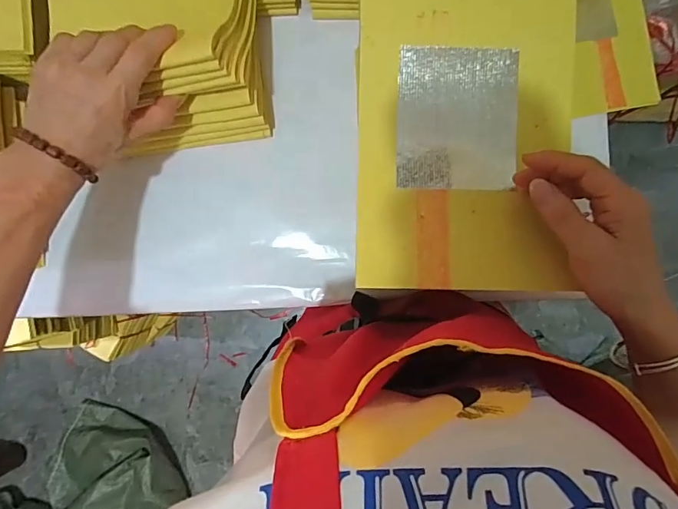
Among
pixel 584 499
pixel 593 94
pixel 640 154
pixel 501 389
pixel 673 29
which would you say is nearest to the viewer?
pixel 584 499

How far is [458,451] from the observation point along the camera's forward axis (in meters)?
0.173

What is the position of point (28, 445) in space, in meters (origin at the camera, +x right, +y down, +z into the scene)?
(-0.894, 0.555, 1.352)

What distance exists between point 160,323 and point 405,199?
1.060 meters

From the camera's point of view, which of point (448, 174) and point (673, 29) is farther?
point (673, 29)

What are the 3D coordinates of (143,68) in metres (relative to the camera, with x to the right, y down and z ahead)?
(-0.139, -0.135, 0.324)

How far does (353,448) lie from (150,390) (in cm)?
132.8

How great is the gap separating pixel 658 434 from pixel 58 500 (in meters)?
1.523

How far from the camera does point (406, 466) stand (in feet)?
0.550

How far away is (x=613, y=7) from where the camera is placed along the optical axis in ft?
1.426

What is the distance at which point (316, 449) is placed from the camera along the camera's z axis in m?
0.177

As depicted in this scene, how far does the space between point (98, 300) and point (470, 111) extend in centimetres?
38.7

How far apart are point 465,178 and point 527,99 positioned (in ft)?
0.250

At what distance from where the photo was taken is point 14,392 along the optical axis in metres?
1.352

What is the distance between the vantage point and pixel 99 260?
445 mm

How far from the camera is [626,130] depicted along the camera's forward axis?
1282 millimetres

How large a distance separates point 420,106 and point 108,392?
1356 millimetres

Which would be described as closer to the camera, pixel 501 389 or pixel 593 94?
pixel 501 389

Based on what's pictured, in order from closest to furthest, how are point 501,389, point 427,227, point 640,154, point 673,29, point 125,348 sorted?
point 501,389 < point 427,227 < point 673,29 < point 125,348 < point 640,154

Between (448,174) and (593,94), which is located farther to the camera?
(593,94)

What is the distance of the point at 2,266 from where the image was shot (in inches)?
11.48

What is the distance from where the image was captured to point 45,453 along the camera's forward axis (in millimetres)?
1349

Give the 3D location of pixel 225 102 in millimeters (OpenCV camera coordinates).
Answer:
(-99, -135, 392)
